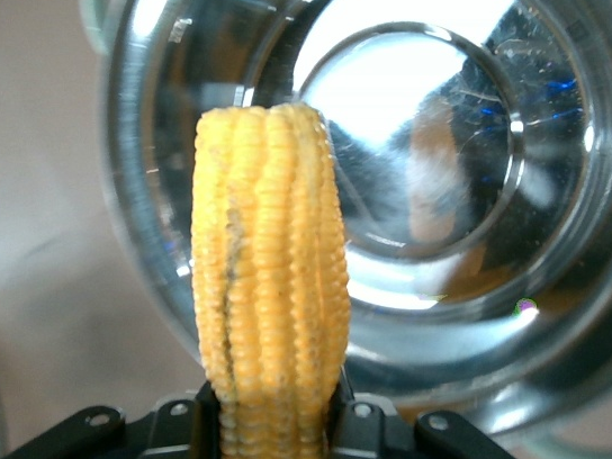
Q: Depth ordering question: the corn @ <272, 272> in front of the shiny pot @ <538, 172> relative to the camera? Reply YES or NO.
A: YES.
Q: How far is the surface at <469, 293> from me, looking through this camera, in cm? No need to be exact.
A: Approx. 25 cm.
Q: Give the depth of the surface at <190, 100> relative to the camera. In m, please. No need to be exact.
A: Approx. 0.24 m.
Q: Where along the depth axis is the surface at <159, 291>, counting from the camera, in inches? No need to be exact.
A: Approx. 10 in.
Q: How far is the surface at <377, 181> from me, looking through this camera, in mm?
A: Approx. 256 mm.
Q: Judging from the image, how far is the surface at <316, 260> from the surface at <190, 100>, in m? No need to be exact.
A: Approx. 0.16 m.
